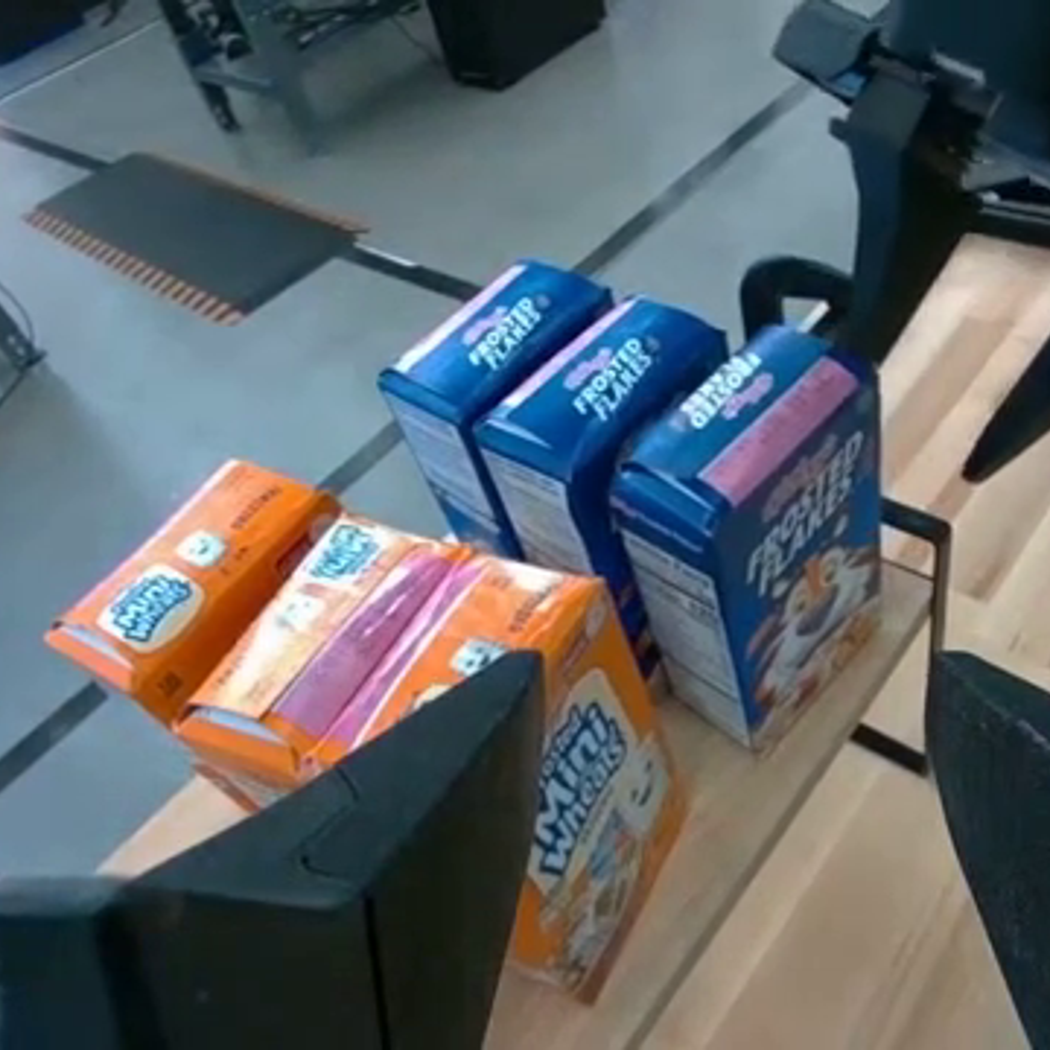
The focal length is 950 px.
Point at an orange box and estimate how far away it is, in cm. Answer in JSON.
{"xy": [147, 631], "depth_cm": 23.7}
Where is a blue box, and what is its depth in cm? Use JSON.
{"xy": [543, 304], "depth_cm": 30.6}
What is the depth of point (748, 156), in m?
2.74
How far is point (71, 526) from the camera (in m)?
2.15
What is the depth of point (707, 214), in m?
2.56
